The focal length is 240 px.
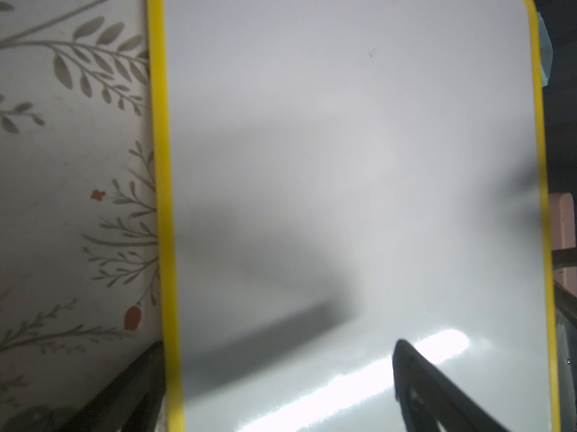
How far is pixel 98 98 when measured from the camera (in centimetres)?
8.4

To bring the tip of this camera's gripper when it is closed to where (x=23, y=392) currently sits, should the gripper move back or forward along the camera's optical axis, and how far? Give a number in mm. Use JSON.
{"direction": "back", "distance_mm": 23}

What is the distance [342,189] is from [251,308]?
0.068m

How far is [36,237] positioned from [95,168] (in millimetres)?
27

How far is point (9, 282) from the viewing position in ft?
0.233

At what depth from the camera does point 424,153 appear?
13.5 cm

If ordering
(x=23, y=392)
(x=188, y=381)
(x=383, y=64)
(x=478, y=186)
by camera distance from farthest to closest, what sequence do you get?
(x=478, y=186) > (x=383, y=64) > (x=188, y=381) > (x=23, y=392)

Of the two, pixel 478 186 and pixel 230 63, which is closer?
pixel 230 63

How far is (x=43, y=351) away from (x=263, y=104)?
0.114 m

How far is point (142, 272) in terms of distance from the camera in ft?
0.300

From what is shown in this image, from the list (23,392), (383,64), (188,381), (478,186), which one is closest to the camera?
(23,392)

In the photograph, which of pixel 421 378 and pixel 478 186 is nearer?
pixel 421 378

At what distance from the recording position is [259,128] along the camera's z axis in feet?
0.342

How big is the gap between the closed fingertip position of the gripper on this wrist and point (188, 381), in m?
0.040

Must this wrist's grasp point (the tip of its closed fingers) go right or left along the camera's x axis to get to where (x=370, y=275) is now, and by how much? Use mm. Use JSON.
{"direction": "right", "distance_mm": 44}

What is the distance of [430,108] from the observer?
0.451 feet

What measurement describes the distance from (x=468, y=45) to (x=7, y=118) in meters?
0.223

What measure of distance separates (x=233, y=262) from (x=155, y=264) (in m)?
0.031

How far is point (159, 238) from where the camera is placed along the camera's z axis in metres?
0.094

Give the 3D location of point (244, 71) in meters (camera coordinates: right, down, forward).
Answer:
(-0.019, -0.058, 0.102)

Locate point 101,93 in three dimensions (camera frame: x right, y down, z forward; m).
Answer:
(-0.068, -0.042, 0.084)

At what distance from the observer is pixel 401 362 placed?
89mm

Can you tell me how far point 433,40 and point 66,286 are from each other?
0.204 m

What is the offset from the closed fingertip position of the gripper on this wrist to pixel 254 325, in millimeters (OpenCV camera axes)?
(-12, -2, 18)

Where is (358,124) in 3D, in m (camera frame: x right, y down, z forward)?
(0.034, -0.042, 0.120)

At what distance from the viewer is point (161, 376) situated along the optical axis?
88mm
